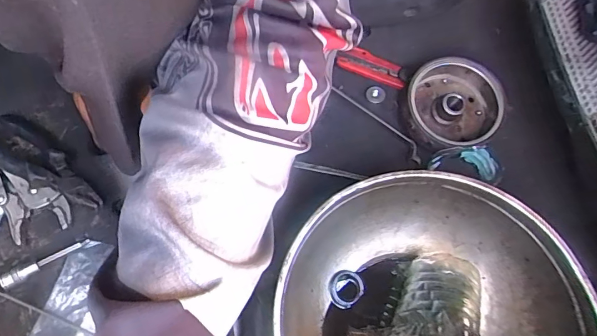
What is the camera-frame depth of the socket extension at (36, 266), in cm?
45.8
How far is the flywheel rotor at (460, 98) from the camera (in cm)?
49.5
